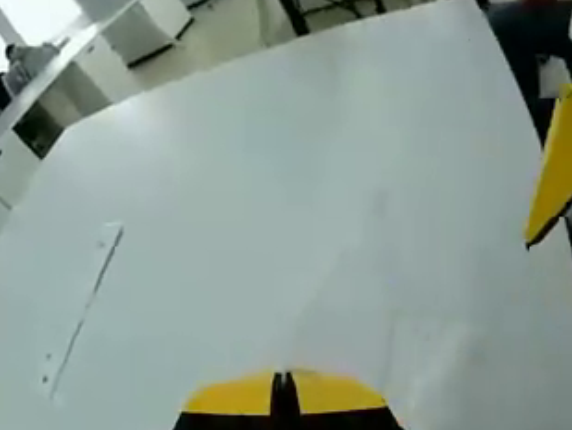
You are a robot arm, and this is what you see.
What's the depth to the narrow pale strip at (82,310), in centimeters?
50.3 centimeters
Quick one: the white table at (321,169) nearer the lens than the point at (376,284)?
no
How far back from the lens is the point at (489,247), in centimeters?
30.9 centimeters
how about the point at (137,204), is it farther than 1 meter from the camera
no
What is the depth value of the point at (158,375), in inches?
15.0 inches
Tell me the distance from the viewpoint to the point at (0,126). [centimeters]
234.4 centimeters
